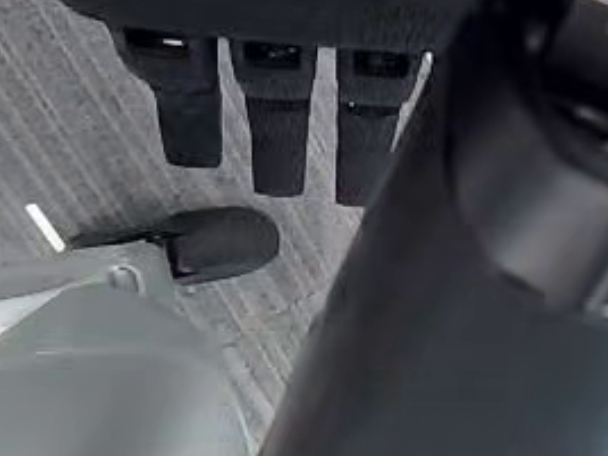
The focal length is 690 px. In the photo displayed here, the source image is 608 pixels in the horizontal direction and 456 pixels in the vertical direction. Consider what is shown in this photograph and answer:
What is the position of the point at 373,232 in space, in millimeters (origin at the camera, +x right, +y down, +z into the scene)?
(6, 0, 62)

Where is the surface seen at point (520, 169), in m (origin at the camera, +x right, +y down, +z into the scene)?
(0.015, -0.004, 0.047)

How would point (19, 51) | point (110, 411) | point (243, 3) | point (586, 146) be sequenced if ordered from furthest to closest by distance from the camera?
point (19, 51) > point (110, 411) > point (243, 3) > point (586, 146)

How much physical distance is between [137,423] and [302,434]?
6.6 cm

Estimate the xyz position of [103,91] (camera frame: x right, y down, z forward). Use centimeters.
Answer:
(-18.1, -12.5, 65.9)

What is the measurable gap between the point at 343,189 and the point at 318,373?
10.7 cm

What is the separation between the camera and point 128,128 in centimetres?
67.1

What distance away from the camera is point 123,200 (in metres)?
0.68

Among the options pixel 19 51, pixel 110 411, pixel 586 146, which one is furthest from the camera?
pixel 19 51

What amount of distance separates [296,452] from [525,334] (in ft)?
0.10

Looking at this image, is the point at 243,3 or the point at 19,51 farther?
the point at 19,51

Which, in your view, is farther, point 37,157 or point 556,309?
point 37,157

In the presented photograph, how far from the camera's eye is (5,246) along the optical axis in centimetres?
65.5

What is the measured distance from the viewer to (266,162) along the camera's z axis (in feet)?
0.58

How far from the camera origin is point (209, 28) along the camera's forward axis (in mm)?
84

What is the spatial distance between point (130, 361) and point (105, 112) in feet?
1.80

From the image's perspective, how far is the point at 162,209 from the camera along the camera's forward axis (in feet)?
2.27

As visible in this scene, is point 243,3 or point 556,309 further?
point 243,3

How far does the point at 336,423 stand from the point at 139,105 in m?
0.64

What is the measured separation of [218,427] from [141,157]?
0.57 meters

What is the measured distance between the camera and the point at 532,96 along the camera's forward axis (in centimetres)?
4.8

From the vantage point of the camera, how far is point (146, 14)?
0.267 ft

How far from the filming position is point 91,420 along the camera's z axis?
0.13 meters
